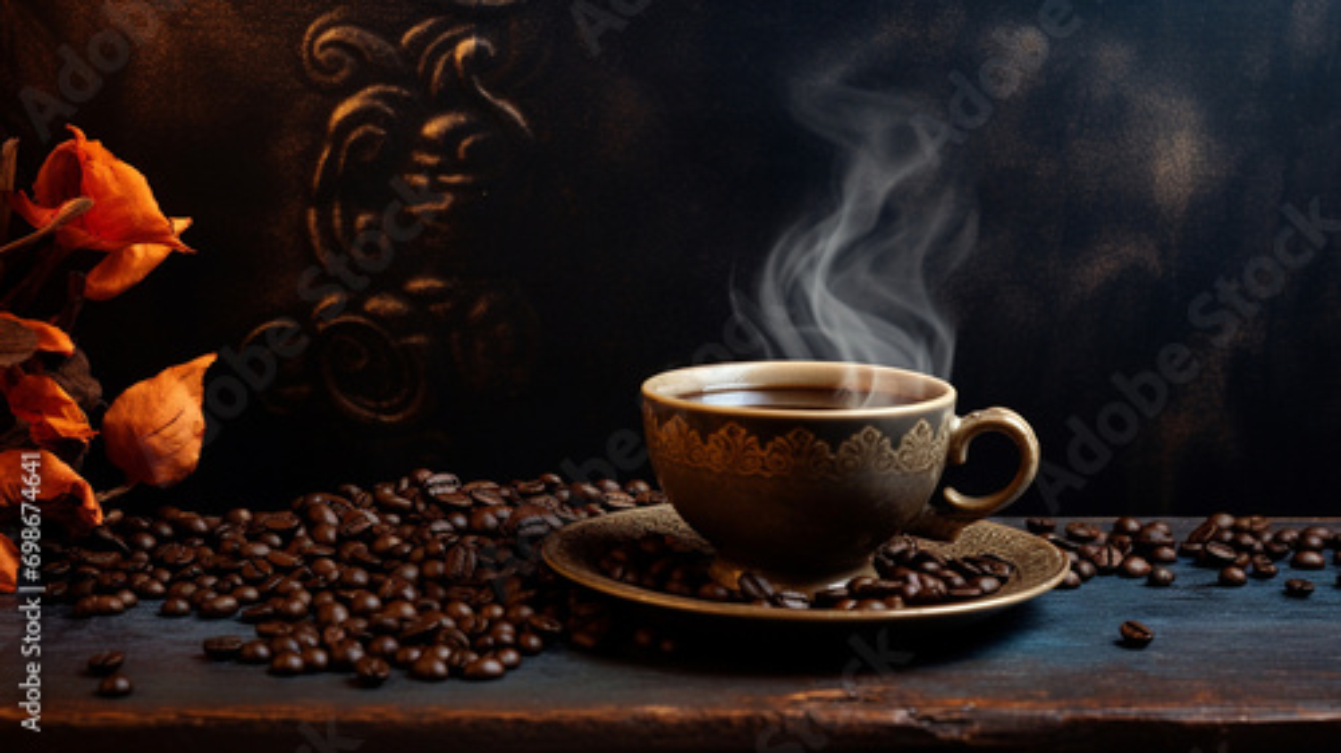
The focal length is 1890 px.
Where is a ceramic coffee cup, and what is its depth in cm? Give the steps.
Location: (816, 462)
Edges: (653, 459), (1036, 470)
Apparent size = √((1036 - 653)² + (470 - 459)²) = 383 px
True size ≈ 10.5 cm
Distance from the camera = focal length × true size / apparent size = 1890 × 10.5 / 383 = 51.8 cm
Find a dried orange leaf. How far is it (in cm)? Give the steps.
Location: (159, 424)
Edges: (130, 481), (207, 355)
Apparent size = √((207 - 130)² + (481 - 355)²) = 148 px
True size ≈ 4.6 cm
Distance from the camera = focal length × true size / apparent size = 1890 × 4.6 / 148 = 58.7 cm
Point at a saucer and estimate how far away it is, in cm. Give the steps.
Location: (661, 521)
Edges: (543, 553), (1058, 580)
Apparent size = √((1058 - 543)² + (580 - 553)²) = 516 px
True size ≈ 15.2 cm
Distance from the camera = focal length × true size / apparent size = 1890 × 15.2 / 516 = 55.7 cm
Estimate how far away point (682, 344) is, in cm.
66.9
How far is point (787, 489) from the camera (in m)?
0.51
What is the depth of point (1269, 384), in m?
0.67
